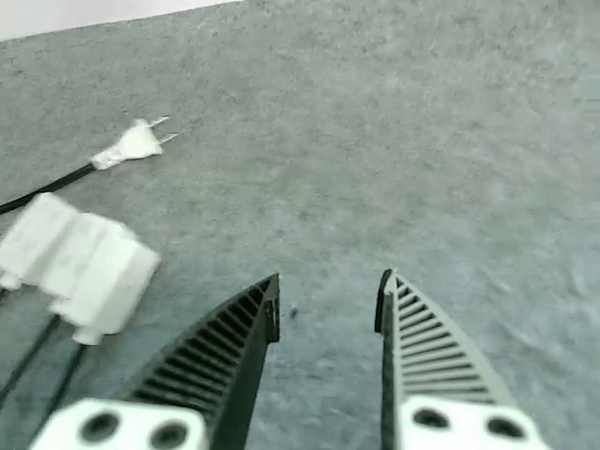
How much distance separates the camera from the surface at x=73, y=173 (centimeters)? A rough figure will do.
27 cm.

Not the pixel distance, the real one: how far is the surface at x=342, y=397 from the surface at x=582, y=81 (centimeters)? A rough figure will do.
24 cm.

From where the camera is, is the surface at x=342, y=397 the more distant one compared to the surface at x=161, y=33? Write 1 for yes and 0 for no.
0

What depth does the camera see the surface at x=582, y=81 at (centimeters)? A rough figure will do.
26 cm.

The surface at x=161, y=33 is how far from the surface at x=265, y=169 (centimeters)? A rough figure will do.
15 cm.

